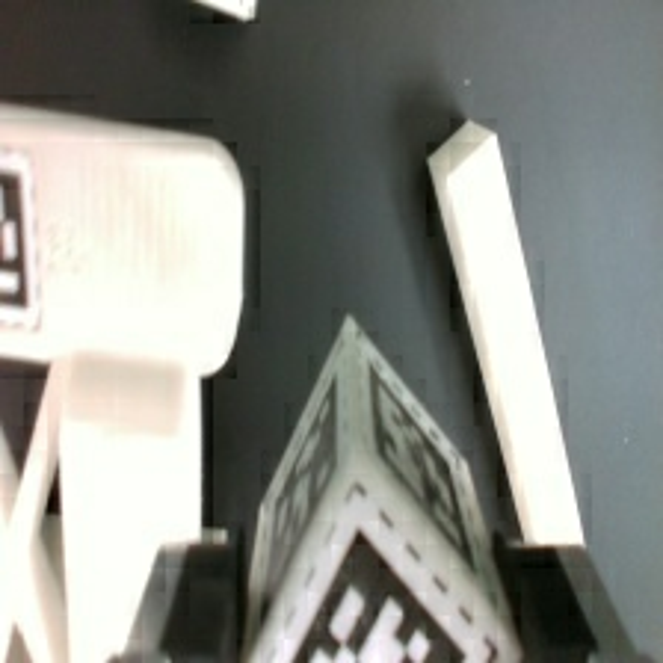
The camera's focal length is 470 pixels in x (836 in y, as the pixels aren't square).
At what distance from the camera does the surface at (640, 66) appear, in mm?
That's 213 mm.
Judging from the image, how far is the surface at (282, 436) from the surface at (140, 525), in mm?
roughly 110 mm
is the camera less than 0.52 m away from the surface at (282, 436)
yes
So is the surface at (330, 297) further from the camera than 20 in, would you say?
no
